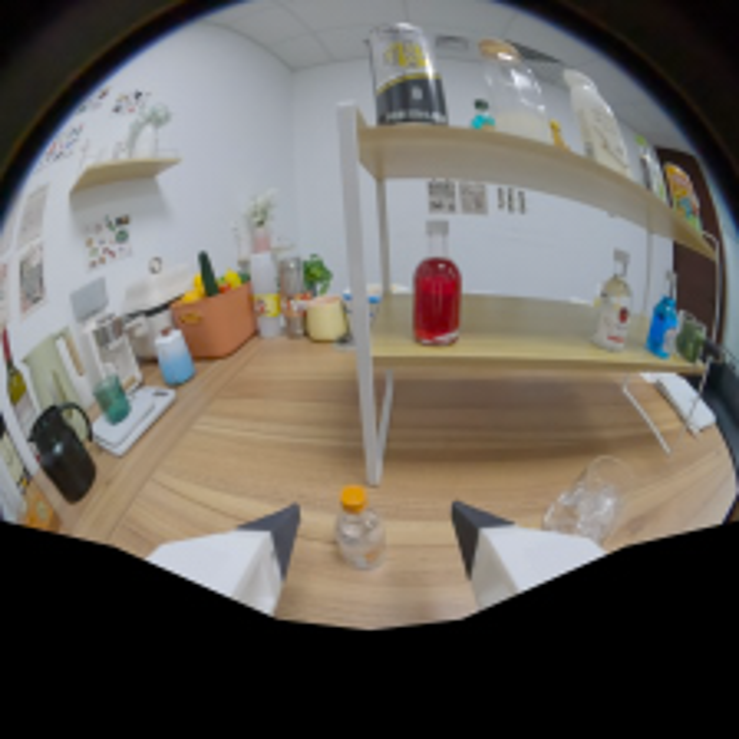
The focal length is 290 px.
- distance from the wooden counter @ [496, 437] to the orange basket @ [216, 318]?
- 591 millimetres
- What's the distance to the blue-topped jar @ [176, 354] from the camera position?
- 500 millimetres
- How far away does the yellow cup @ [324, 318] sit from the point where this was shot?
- 629 millimetres
